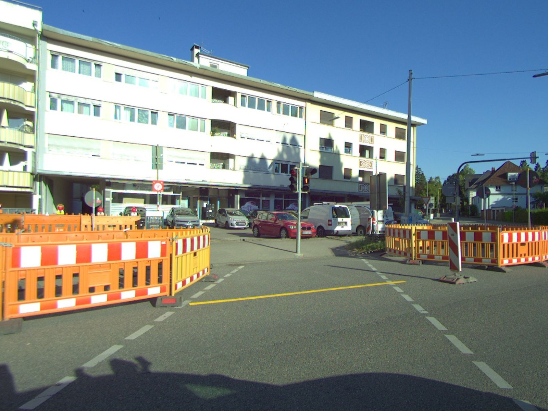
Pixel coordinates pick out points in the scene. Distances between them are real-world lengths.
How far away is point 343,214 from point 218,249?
845 cm

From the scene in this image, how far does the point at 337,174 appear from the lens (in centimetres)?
3664

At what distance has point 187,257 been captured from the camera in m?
6.17

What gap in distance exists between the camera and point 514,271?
28.5ft

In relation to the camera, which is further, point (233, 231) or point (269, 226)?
point (233, 231)

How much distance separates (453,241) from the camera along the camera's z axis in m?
7.58

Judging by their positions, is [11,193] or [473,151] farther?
[473,151]

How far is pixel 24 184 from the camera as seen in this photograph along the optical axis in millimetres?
22051

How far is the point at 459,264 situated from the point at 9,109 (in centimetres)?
2745

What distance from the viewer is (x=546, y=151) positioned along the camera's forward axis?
3819 centimetres

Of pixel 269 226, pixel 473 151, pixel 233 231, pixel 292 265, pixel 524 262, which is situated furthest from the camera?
pixel 473 151

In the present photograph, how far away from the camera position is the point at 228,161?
30.2 m

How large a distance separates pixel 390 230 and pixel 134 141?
2100cm

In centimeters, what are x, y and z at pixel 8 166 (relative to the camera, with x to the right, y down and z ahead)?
(-1679, -233, 2082)

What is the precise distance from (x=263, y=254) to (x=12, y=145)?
19.6 meters

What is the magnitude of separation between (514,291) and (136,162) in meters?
24.9

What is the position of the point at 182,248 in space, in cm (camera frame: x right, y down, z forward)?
(-163, 74, 597)

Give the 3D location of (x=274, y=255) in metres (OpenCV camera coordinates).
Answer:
(0.01, 1.64, 11.52)

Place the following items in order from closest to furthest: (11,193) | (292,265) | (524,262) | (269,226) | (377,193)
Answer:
1. (292,265)
2. (524,262)
3. (377,193)
4. (269,226)
5. (11,193)

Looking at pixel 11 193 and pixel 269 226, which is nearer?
pixel 269 226

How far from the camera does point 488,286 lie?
22.1ft

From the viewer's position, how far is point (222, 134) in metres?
29.2

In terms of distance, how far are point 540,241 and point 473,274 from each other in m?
4.97
